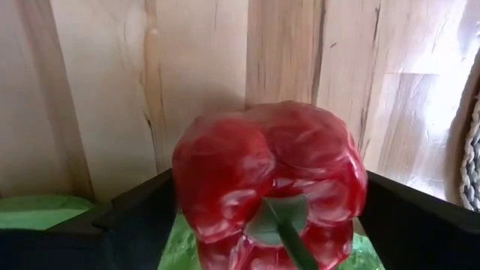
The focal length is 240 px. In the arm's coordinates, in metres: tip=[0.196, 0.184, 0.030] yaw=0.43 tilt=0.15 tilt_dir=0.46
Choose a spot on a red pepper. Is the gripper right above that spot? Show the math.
Red pepper: at (267, 157)
Spot straight below the gripper: (267, 175)
Error right in the picture ≈ -0.008 m
Error up in the picture ≈ 0.025 m
Picture right, in the arm's axes = (cos(yaw), sin(yaw)) = (cos(0.43), sin(0.43)) = (0.909, 0.417)
Picture up, in the arm's axes = (-sin(yaw), cos(yaw)) = (-0.417, 0.909)
Move = error right × picture right + error up × picture up = -0.008 × (0.909, 0.417) + 0.025 × (-0.417, 0.909) = (-0.018, 0.019) m
Target = tip + move = (0.196, 0.184) + (-0.018, 0.019) = (0.178, 0.203) m
Distance to move = √((-0.018)² + 0.019²) = 0.026 m
Lined up (within 0.02 m)? 0.026 ≥ 0.02, so no
